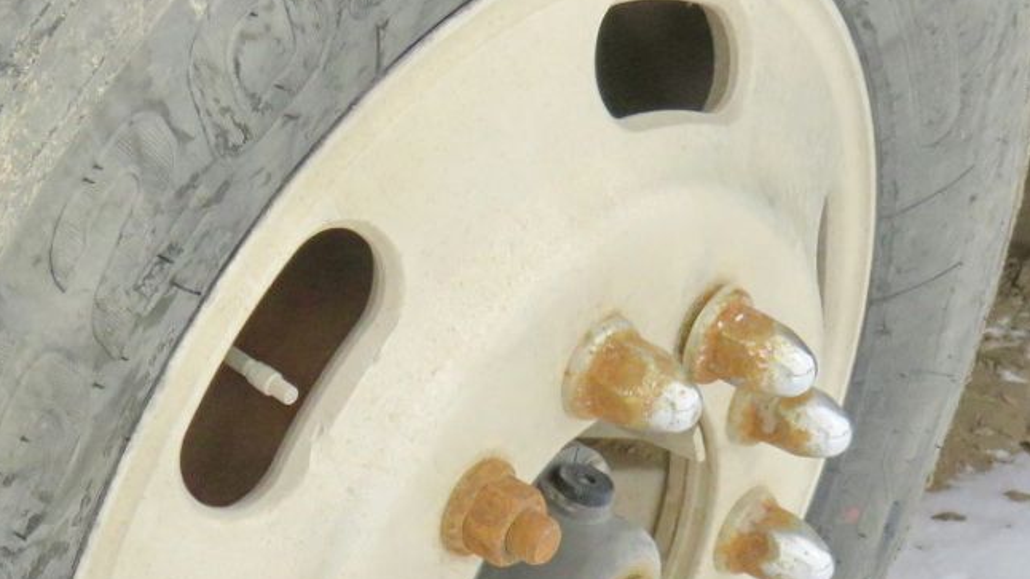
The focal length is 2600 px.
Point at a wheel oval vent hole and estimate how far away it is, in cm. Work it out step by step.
Pixel: (278, 367)
Edge pixels: (198, 503), (354, 233)
Size in the image = √((354 - 198)² + (503 - 233)²) = 312 px
Real size ≈ 15.7 cm
Depth = focal length × real size / size in the image = 2600 × 15.7 / 312 = 130.8 cm
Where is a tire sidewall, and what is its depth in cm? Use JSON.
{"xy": [85, 284], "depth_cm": 104.6}
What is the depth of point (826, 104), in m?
1.408
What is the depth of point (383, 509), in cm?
122.3
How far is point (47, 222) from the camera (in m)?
1.024
